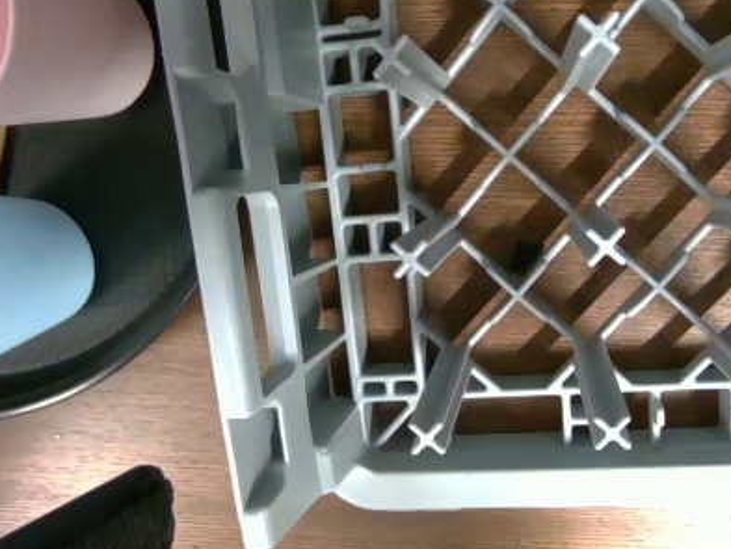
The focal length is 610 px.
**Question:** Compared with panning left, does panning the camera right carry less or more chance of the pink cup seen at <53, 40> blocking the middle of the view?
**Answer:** less

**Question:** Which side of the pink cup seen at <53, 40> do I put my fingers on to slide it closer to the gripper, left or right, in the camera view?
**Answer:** left

